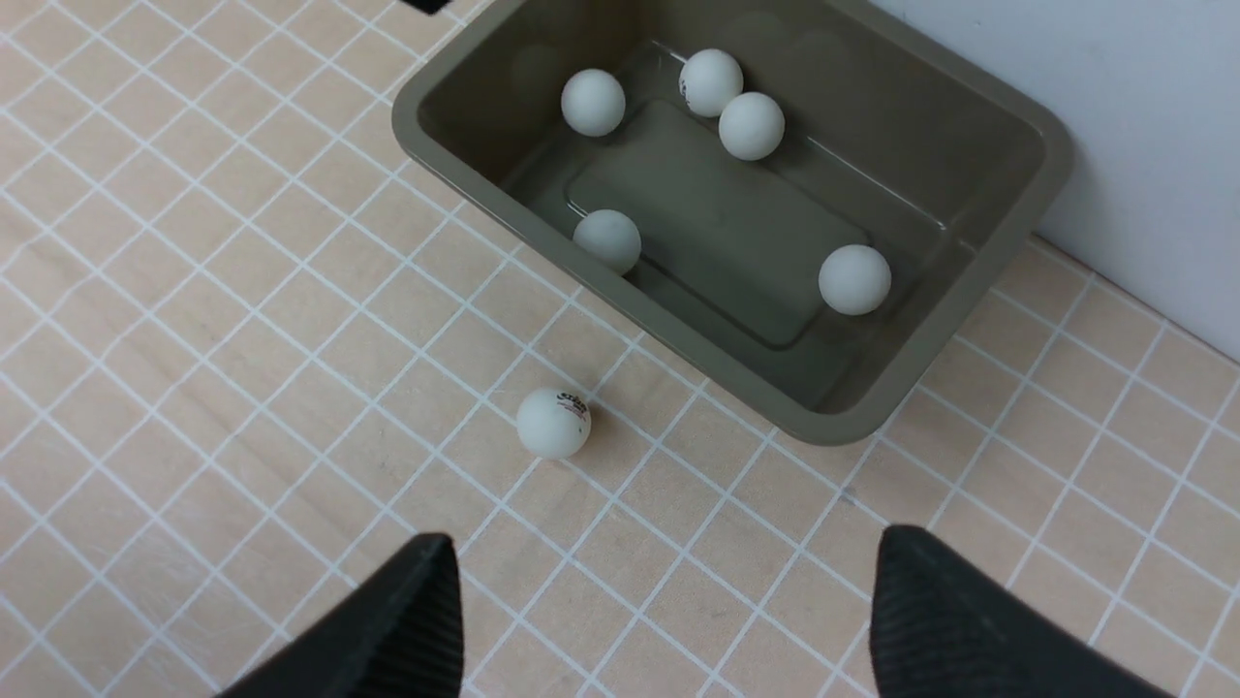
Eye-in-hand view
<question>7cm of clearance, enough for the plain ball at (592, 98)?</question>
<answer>Yes</answer>
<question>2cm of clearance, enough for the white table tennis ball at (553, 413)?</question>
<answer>No</answer>
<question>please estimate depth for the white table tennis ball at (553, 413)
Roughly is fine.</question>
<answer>46cm</answer>
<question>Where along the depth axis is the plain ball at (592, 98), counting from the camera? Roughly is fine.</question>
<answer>55cm</answer>
